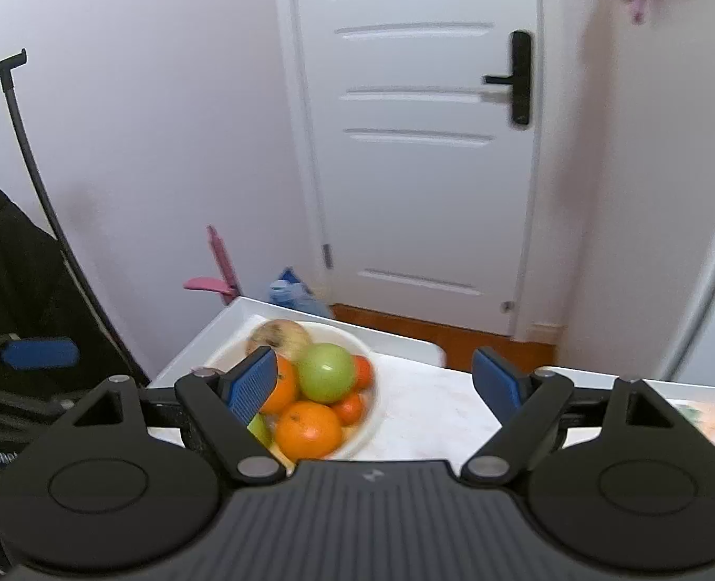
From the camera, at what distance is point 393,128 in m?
1.170

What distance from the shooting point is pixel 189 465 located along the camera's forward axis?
0.186 ft

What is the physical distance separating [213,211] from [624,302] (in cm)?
104.0

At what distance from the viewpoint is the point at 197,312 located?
1.066m

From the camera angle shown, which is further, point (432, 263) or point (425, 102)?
point (432, 263)

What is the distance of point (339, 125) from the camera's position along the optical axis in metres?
1.236

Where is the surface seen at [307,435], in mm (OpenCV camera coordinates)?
(-44, 125, 321)

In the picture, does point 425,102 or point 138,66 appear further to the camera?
point 425,102

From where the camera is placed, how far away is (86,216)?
2.228ft

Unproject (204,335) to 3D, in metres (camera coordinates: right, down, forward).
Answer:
(-0.187, 0.057, 0.453)

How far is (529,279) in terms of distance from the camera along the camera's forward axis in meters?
1.282

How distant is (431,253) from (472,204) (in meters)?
0.257

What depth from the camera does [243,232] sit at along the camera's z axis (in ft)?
3.912

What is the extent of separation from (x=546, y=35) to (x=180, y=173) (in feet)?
3.425

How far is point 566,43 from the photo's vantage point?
0.790 meters

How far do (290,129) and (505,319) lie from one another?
105.7 cm

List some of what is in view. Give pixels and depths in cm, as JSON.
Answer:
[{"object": "bowl", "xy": [369, 407], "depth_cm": 37.4}]

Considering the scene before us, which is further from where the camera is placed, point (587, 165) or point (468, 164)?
point (468, 164)
